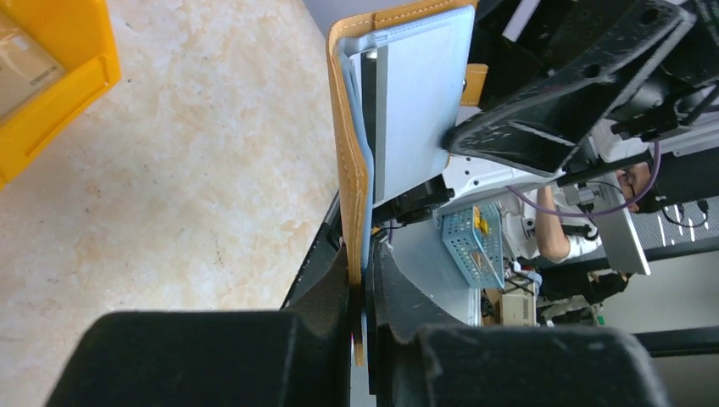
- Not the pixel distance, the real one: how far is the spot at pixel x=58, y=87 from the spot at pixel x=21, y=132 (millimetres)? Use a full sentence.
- The vector from the spot at pixel x=58, y=87 to the spot at pixel x=21, y=132 has a length of 41 mm.
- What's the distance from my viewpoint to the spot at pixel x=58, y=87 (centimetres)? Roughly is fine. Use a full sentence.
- The spot at pixel x=58, y=87 lies at roughly 24 cm from the camera.
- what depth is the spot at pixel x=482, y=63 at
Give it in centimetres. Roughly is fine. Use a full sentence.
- The z-distance from the camera to the spot at pixel x=482, y=63 is 26 cm.
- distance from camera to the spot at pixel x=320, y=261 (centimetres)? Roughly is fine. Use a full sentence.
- Measured from the camera, the spot at pixel x=320, y=261 is 48 cm away.
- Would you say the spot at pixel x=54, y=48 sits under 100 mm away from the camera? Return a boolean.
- False
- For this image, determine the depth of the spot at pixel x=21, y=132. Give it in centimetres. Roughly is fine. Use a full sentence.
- The spot at pixel x=21, y=132 is at a depth of 21 cm.
